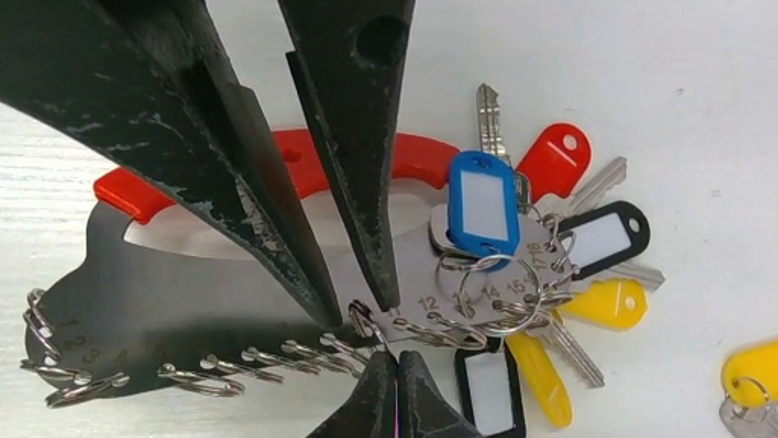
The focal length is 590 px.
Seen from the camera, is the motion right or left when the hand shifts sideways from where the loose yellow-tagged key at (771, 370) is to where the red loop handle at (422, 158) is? left
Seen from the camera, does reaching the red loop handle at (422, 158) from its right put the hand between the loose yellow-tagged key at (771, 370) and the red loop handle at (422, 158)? yes
